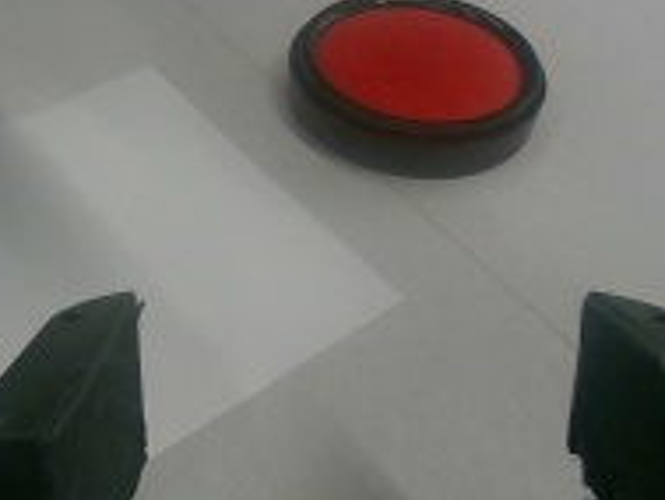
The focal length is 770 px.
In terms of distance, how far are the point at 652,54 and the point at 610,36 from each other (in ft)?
0.05

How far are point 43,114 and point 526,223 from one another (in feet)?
0.42

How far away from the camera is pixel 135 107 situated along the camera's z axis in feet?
0.68

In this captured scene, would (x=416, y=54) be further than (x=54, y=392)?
Yes

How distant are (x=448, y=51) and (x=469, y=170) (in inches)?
1.52

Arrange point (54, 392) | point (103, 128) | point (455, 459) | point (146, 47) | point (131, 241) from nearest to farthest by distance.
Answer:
1. point (54, 392)
2. point (455, 459)
3. point (131, 241)
4. point (103, 128)
5. point (146, 47)

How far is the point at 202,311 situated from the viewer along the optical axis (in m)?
0.16

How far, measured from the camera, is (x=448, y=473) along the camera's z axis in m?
0.14

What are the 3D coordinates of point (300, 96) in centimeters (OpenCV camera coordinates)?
(-0.9, -4.1, 21.1)

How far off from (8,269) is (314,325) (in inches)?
2.68

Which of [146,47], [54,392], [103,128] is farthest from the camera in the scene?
[146,47]

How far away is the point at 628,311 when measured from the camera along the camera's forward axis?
0.266ft

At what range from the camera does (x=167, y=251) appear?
17.1 cm

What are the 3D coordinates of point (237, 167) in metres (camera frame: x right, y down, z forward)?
(-0.024, -0.021, 0.194)

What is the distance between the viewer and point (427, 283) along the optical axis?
0.567 ft

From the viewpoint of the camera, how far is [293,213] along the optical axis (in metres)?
0.18

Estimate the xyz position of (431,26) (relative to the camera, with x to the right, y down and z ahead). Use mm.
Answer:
(28, -63, 224)

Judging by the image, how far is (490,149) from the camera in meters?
0.19

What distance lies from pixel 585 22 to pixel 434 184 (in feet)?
0.33

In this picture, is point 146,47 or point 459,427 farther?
point 146,47

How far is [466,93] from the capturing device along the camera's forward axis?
203mm

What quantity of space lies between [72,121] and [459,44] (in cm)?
10.7

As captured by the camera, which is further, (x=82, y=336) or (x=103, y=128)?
(x=103, y=128)
